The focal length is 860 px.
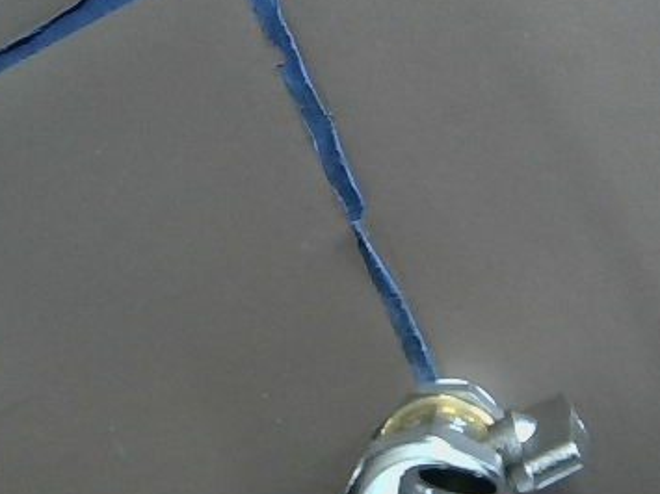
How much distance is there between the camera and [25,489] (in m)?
0.315

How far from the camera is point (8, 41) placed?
301 millimetres

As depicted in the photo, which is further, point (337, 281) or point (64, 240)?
point (64, 240)

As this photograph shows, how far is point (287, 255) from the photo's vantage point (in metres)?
0.285

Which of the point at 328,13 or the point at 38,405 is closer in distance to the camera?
the point at 328,13

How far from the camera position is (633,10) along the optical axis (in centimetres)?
25.2

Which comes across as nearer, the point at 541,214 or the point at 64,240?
the point at 541,214

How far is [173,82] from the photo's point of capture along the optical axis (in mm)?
289

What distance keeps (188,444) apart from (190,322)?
0.042 m

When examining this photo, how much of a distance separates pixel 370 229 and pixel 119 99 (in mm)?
97

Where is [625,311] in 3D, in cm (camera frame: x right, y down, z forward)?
(9.0, 2.0, 26.1)

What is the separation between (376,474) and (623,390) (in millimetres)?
105

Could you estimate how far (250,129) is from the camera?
284mm

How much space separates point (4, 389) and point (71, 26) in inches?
5.12

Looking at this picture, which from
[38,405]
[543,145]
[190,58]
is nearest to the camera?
[543,145]

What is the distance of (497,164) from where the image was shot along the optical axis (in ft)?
0.872

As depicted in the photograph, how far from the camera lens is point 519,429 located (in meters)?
0.209

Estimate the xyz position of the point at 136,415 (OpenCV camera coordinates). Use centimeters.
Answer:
(-6.6, 5.7, 30.2)

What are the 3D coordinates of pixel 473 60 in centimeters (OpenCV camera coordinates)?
(4.5, -5.9, 26.5)

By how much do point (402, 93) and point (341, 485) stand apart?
0.424 ft

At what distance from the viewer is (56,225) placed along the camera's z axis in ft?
0.995

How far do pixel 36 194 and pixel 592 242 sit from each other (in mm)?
189

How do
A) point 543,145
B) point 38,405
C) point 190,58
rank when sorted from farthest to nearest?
point 38,405 → point 190,58 → point 543,145
